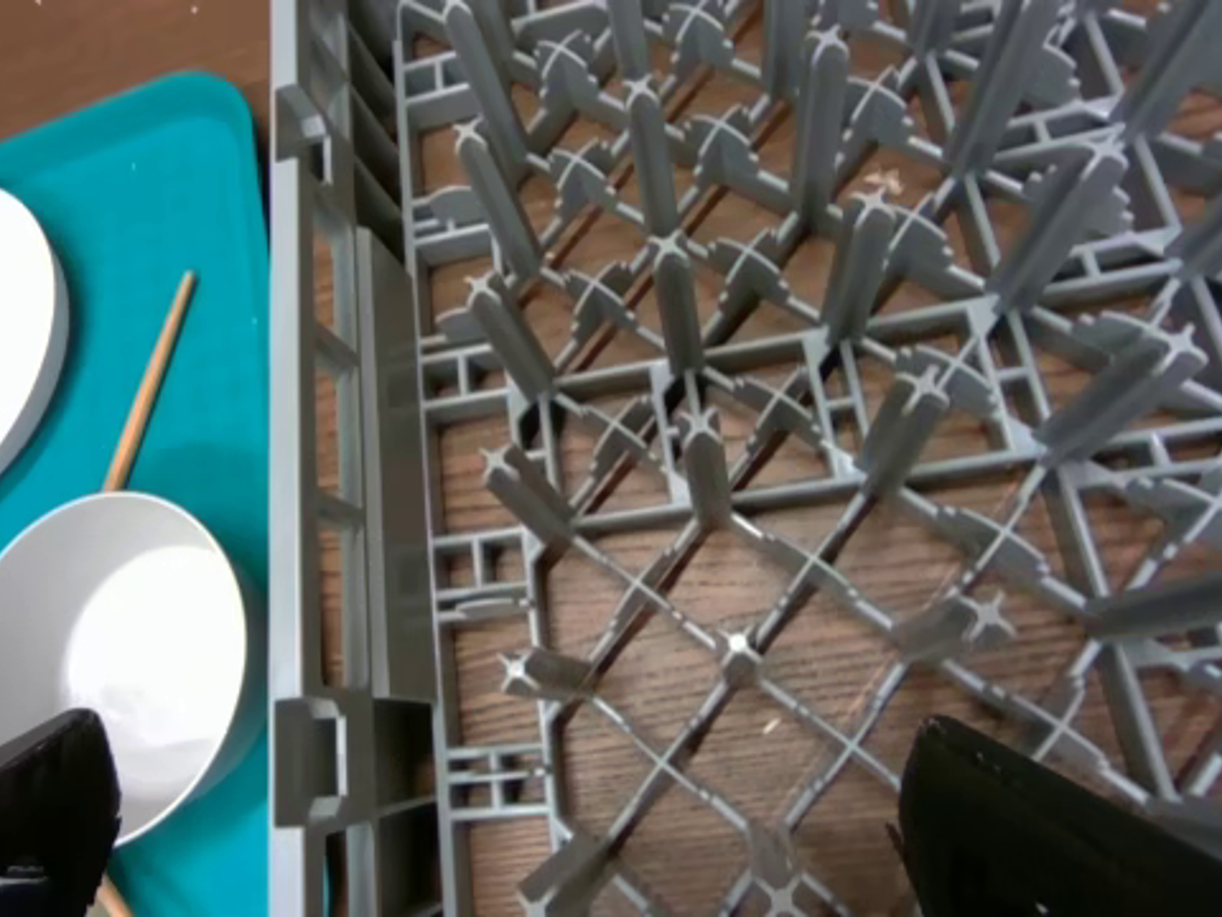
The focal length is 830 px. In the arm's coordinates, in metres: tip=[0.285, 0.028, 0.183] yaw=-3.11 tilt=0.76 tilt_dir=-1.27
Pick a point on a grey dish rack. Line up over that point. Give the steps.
Grey dish rack: at (716, 383)
Spot straight below the gripper: (649, 727)
Offset right in the picture ≈ 0.029 m
Offset up in the picture ≈ 0.115 m
Picture right, in the arm's axes = (cos(yaw), sin(yaw)) = (cos(-3.11), sin(-3.11)) = (-1.000, -0.032)
Picture up, in the arm's axes = (-sin(yaw), cos(yaw)) = (0.032, -1.000)
Move = offset right × picture right + offset up × picture up = 0.029 × (-1.000, -0.032) + 0.115 × (0.032, -1.000) = (-0.025, -0.116) m
Target = tip + move = (0.285, 0.028) + (-0.025, -0.116) = (0.260, -0.088) m
Distance to move = √((-0.025)² + (-0.116)²) = 0.119 m
Lined up to begin with (within 0.02 m)? 0.119 ≥ 0.02, so no
